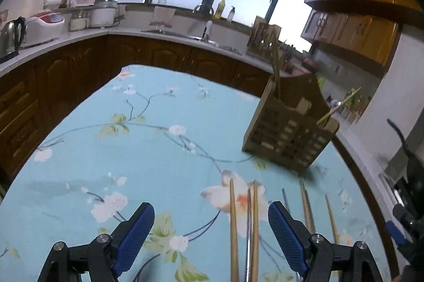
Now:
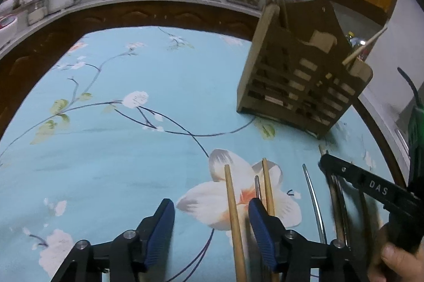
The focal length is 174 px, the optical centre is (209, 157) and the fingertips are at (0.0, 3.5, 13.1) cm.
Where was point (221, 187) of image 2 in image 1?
[226, 190]
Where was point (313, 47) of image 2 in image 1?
[294, 111]
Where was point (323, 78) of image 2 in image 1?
[302, 132]
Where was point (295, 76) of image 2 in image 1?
[282, 130]
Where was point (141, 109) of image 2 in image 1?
[181, 137]
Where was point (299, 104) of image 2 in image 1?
[283, 149]
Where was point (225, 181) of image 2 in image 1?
[229, 187]
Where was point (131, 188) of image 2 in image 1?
[172, 180]
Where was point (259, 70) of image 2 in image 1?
[259, 124]
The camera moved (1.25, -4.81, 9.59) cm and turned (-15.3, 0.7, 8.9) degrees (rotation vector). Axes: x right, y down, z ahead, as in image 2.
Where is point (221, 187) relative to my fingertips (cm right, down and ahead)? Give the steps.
Same point in image 1: (226, 190)
Lens distortion: small
Corrected for the turn = (226, 190) rotated by (15.3, -0.7, -8.9) degrees = (225, 140)
Disparity in y = 140 - 187 = -47 px
Pixels from centre = 140 - 157 = -17 px
Depth = (focal length × move down - pixels from centre × move ahead) / disparity = (174 × (-4.81) - (-17) × 9.59) / (-47) = (-836.94 - (-163.03)) / (-47) = -673.91 / (-47) = 14.3 cm
Right of the camera = (x - centre x) × depth / focal length = (221 - 209) × 14.3 / 174 = 1.0 cm
Down from the camera = (y - centre y) × depth / focal length = (187 - 157) × 14.3 / 174 = 2.5 cm
Offset = (right, down, depth) - fingertips = (1.0, 2.5, 14.3) - (0.0, 3.5, 13.1) = (1.0, -1.0, 1.2) cm
Between the fingers? maybe
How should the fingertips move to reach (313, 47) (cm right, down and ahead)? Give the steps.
Same point in image 1: (294, 111)
Lens distortion: too large to triangulate
Depth by eye ≈ 12.1 cm
Right of the camera ≈ 10.2 cm
Down from the camera ≈ -10.9 cm
Offset = (right, down, depth) - fingertips = (10.2, -10.9, 12.1) - (0.0, 3.5, 13.1) = (10.2, -14.4, -1.0) cm
Between the fingers? no
